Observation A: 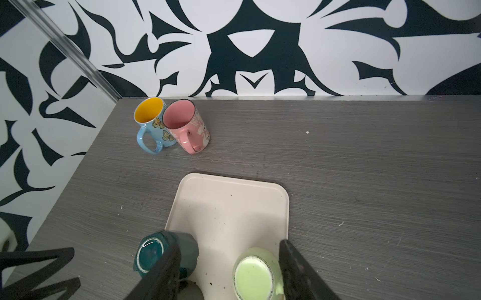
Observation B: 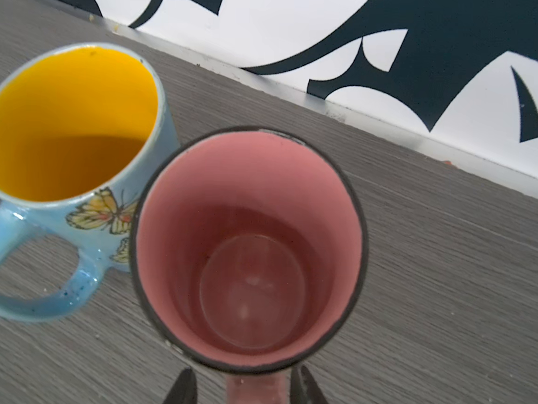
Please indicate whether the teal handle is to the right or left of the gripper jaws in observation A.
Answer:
Left.
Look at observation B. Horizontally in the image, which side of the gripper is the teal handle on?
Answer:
Left.
